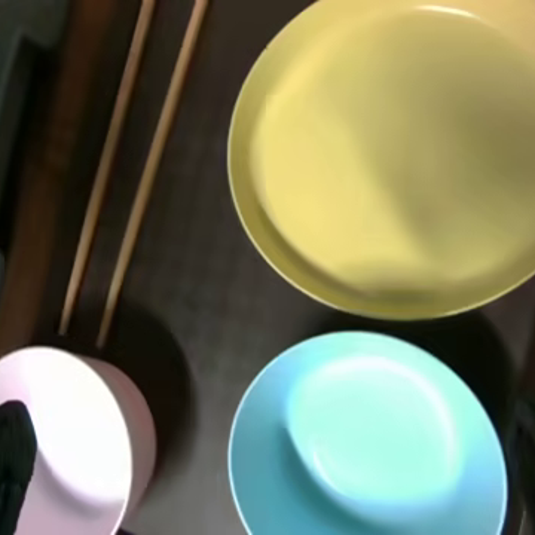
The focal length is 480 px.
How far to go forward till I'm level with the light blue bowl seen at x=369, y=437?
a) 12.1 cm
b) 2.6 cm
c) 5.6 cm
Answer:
a
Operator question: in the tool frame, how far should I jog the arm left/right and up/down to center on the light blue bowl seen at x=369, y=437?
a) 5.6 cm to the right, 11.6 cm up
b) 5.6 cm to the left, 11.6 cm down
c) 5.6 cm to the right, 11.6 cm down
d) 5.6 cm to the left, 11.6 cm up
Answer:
c
